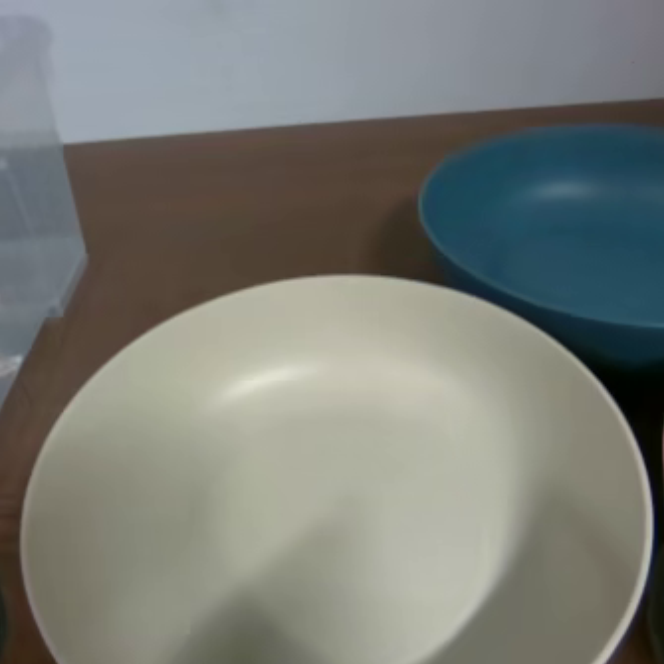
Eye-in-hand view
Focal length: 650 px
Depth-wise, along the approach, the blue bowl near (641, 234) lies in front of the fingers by 309 millimetres.
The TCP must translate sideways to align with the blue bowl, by 196 millimetres right.
